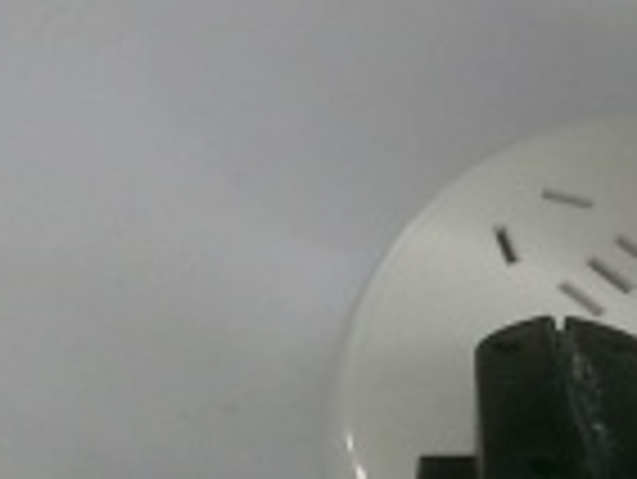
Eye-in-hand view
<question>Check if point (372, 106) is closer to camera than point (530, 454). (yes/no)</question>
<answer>no</answer>
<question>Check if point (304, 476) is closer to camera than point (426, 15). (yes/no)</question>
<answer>yes</answer>
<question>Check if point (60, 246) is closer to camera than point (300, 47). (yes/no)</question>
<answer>yes</answer>
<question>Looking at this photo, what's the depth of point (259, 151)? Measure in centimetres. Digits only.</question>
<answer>20.4</answer>
